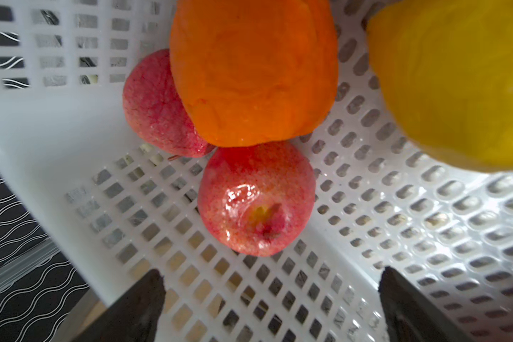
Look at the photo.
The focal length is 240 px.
**Question:** If this photo were rotated 90 degrees clockwise, would the lemon located at column 496, row 57 end up nearer the top or bottom?
**Answer:** bottom

**Question:** From the camera's view, a person staring at the red apple located at column 254, row 197 hears 'look at the lemon located at column 496, row 57'. Which way do they turn, left or right?
**Answer:** right

**Question:** If something moved straight from the lens to each object at the same pace, which trip, to the lemon located at column 496, row 57 or the red apple located at column 254, row 197, would be slower?
**Answer:** the red apple

